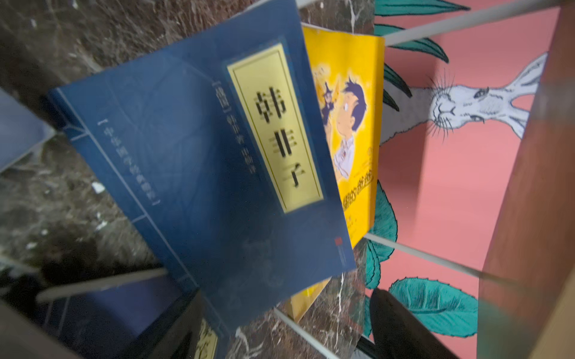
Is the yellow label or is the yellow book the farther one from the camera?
the yellow book
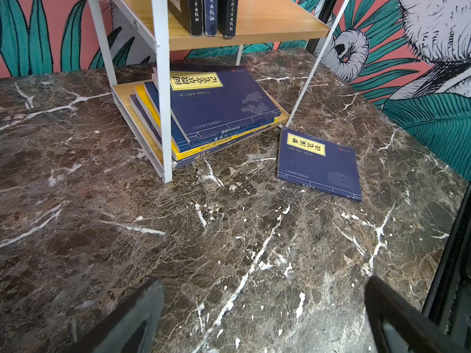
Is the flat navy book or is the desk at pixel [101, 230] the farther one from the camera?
the flat navy book
